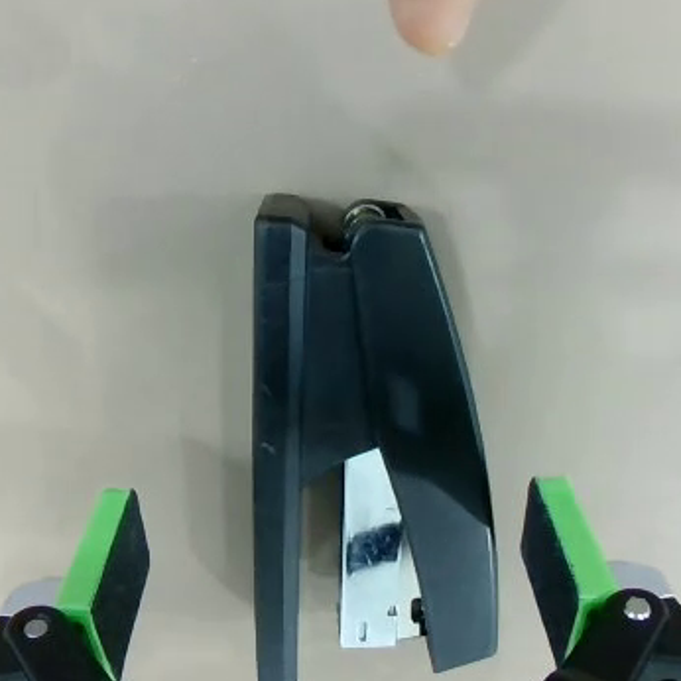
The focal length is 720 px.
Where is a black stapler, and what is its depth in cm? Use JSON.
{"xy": [359, 371], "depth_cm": 13.9}
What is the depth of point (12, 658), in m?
0.09
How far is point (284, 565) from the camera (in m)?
0.15
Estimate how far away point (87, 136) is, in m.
0.15
